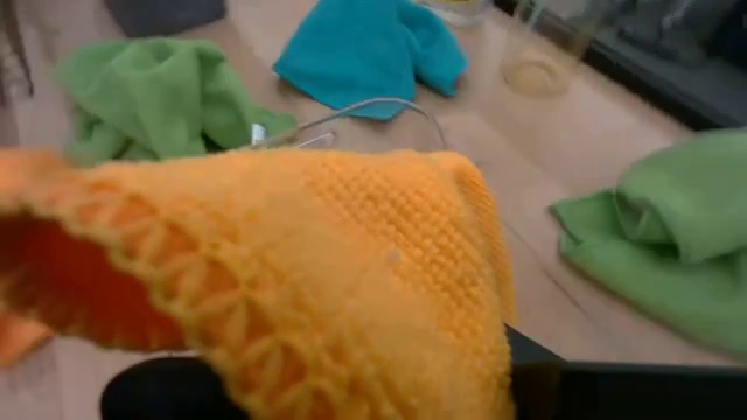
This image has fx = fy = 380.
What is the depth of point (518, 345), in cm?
6.3
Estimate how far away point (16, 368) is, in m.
0.24
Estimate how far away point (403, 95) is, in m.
0.37
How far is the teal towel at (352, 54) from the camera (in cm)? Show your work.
Real size ≈ 17.8 cm
Edges: (283, 54), (462, 54)
Size in pixels = 462 − 283 = 179 px
Depth = focal length × real size ÷ size in pixels = 380 × 17.8 ÷ 179 = 37.8 cm
